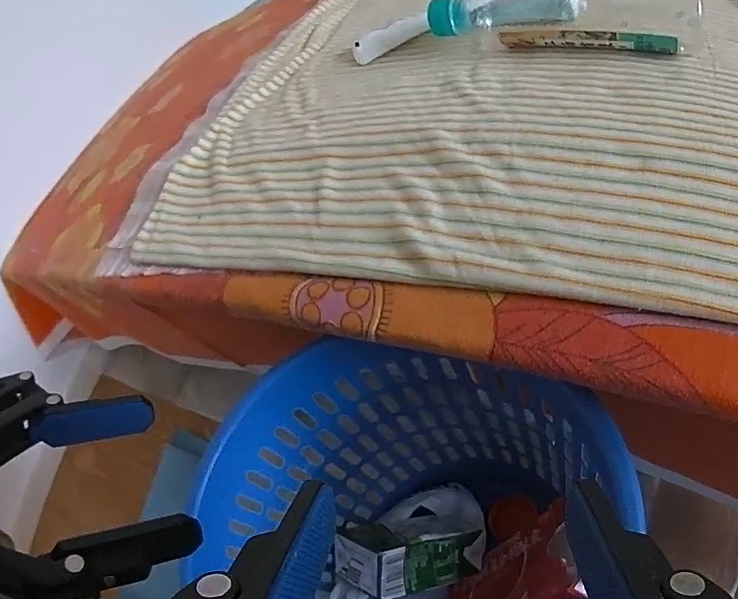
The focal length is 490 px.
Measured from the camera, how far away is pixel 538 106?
0.248m

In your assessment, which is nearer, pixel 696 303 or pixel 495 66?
pixel 696 303

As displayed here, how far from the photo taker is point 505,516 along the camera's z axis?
0.392 meters

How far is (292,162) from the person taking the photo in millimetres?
314

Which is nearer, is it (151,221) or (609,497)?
(609,497)

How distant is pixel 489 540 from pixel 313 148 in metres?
0.347

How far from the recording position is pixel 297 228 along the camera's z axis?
27.1cm

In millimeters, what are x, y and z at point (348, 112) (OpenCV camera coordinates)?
(-18, -130, 322)

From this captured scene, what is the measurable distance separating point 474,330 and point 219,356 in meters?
0.328

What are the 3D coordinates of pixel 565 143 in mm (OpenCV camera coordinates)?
(95, -82, 224)

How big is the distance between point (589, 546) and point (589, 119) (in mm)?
221

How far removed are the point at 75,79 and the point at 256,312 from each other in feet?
2.775

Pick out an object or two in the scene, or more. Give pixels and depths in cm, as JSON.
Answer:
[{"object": "carton", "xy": [413, 558], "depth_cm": 31.5}, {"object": "long green box", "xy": [586, 41], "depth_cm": 26.0}, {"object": "white tube", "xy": [389, 39], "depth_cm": 35.6}, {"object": "teal-capped bottle", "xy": [507, 7], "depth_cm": 31.9}]

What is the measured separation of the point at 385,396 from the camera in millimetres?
327

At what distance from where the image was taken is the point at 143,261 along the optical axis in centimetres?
33.7

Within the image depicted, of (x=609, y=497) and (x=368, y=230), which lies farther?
(x=368, y=230)

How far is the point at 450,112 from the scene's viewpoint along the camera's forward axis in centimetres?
27.3

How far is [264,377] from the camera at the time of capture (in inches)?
11.55
